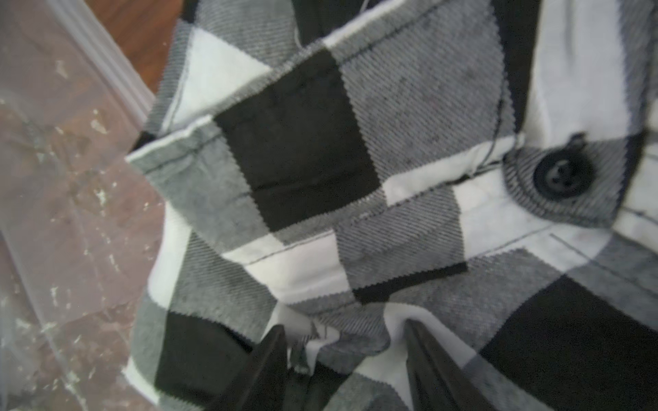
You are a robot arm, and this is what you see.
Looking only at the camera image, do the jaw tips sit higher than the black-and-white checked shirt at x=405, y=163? no
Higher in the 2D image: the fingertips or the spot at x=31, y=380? the fingertips
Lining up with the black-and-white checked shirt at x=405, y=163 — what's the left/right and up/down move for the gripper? right 2.1 cm; up 6.5 cm
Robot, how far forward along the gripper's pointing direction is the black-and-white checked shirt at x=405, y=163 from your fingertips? 1.2 cm
